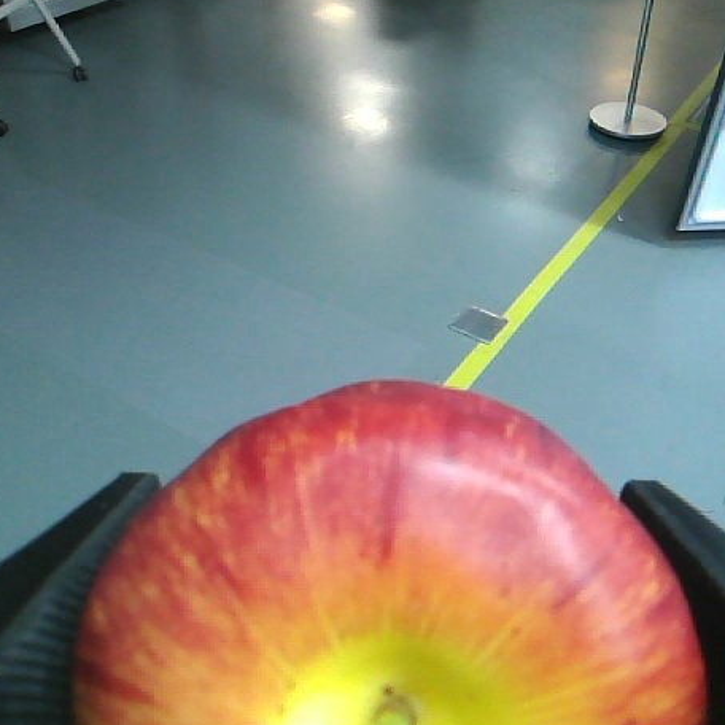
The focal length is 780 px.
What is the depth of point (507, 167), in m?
2.636
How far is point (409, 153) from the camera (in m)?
2.700
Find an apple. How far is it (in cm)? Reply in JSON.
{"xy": [390, 562], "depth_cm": 8.5}
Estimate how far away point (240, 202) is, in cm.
241.7
